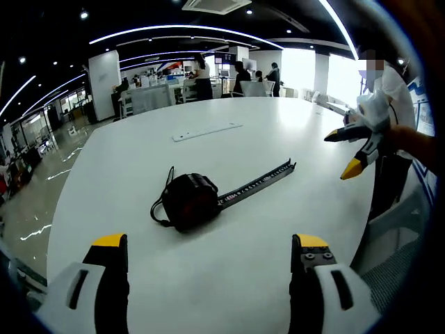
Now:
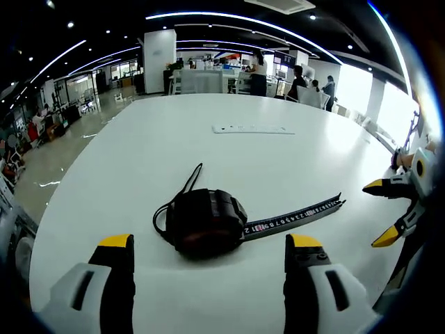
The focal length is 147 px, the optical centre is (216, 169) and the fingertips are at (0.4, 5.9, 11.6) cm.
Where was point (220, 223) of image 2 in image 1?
[200, 191]
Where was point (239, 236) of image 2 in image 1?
[216, 203]
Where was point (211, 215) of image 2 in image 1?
[194, 187]
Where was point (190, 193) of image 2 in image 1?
[176, 180]
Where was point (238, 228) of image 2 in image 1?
[213, 194]
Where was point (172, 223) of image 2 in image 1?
[169, 204]
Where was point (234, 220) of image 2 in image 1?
[209, 188]
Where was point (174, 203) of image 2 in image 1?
[166, 190]
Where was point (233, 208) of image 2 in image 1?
[206, 181]
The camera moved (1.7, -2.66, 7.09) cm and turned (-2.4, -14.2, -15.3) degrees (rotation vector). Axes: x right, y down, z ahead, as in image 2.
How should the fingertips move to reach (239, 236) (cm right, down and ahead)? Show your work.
Same point in image 1: (216, 203)
Lens distortion: too large to triangulate
Estimated depth ≈ 14.8 cm
Right of the camera ≈ 2.5 cm
Down from the camera ≈ 7.3 cm
Offset = (right, down, depth) − fingertips = (2.5, 7.3, 14.8) − (0.4, 5.9, 11.6) = (2.1, 1.4, 3.2) cm
Between the fingers? no
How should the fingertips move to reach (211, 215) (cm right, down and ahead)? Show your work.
Same point in image 1: (194, 187)
Lens distortion: small
Without the rotation = (194, 187) rotated by (2.4, 14.2, 15.3) degrees = (227, 179)
Parallax in y = 179 − 215 = -36 px
Pixels from centre = 179 − 169 = 10 px
Depth = (focal length × move down − pixels from centre × move ahead) / parallax = (147 × (-2.66) − 10 × 7.09) / (-36) = (-391.02 − 70.9) / (-36) = -461.92 / (-36) = 12.8 cm
Right of the camera ≈ -0.5 cm
Down from the camera ≈ 4.2 cm
Offset = (right, down, depth) − fingertips = (-0.5, 4.2, 12.8) − (0.4, 5.9, 11.6) = (-0.9, -1.7, 1.2) cm
Between the fingers? maybe
